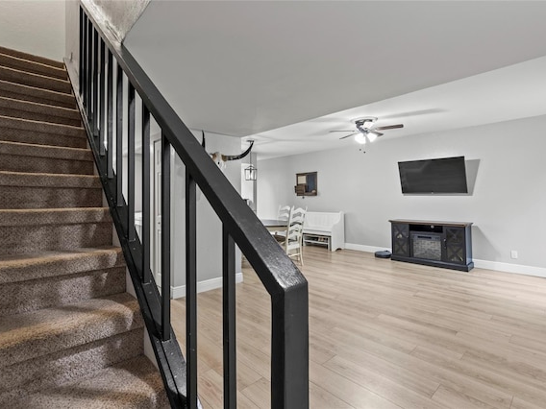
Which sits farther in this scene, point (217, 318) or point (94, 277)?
point (217, 318)

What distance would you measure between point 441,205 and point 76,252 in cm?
569

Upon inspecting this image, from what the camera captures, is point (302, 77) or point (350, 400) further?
point (302, 77)

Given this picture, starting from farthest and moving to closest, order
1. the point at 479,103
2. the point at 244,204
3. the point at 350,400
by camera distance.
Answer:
the point at 479,103, the point at 350,400, the point at 244,204

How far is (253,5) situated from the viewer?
1.43 m

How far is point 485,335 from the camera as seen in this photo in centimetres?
266

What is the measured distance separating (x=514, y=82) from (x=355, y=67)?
2.22 m

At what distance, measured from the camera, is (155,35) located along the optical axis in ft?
5.60

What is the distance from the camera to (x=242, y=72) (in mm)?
2158

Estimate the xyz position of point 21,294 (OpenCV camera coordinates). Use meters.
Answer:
(-0.95, 0.34, 1.15)

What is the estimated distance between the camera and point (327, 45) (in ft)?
5.83

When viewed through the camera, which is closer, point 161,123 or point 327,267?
point 161,123

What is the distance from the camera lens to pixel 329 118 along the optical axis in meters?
4.35

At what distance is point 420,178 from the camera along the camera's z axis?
5.54 metres

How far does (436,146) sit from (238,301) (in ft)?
14.6

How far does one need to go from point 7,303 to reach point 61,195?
648 mm

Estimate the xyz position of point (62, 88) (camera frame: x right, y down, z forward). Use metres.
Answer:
(-1.87, -1.03, 2.71)

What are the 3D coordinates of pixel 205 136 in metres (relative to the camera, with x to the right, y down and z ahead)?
(-0.90, -0.91, 4.03)

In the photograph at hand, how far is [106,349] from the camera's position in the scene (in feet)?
3.64

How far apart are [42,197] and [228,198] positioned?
4.58 ft

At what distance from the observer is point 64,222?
144cm

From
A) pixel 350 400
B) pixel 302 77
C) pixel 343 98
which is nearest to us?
pixel 350 400

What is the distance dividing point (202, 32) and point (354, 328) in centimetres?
269
